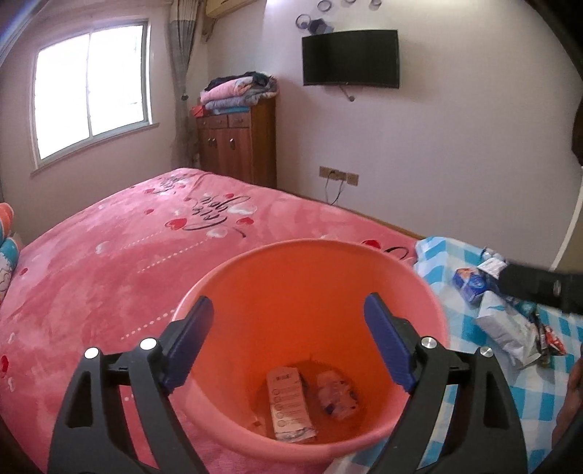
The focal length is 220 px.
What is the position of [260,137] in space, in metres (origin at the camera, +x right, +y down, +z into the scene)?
(-0.235, -0.857, 1.768)

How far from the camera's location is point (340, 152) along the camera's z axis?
158.8cm

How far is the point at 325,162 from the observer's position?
171.5 centimetres

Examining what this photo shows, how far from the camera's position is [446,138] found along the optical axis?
3.374 ft

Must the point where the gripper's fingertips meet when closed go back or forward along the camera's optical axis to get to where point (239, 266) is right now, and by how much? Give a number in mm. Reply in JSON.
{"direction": "forward", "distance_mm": 90}

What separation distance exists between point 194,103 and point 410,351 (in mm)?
2806

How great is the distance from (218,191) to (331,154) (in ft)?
3.412

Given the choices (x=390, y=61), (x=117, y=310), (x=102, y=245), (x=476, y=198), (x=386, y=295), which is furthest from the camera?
(x=476, y=198)

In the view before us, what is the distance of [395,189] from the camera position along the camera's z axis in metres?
1.436

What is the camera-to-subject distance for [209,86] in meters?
1.569

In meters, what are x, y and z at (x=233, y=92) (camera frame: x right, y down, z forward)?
(-0.422, -1.117, 1.423)

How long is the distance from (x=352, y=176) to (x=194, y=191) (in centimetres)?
115.4

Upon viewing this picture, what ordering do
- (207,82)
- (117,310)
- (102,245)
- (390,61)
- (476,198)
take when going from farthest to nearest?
1. (207,82)
2. (476,198)
3. (390,61)
4. (102,245)
5. (117,310)

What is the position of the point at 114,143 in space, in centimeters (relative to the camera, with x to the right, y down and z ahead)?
(-178.4, -97.3, 163.2)

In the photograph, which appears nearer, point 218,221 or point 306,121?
point 218,221

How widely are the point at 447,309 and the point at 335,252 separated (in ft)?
0.803

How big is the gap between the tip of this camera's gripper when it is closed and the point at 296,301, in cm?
13.5

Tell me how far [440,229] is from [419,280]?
1.484m

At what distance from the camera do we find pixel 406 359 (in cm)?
6.6

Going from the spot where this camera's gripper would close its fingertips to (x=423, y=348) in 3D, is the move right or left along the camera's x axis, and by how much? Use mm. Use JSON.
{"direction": "right", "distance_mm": 51}

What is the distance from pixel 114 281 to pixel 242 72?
7.195ft

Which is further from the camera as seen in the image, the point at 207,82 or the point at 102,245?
the point at 207,82

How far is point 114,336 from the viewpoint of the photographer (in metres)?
0.348

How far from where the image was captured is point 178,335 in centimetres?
7.9

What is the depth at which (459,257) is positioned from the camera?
39.9cm

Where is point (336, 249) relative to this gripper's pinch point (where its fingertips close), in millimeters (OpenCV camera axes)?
(53, -22, 114)

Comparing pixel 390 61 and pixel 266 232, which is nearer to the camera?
pixel 266 232
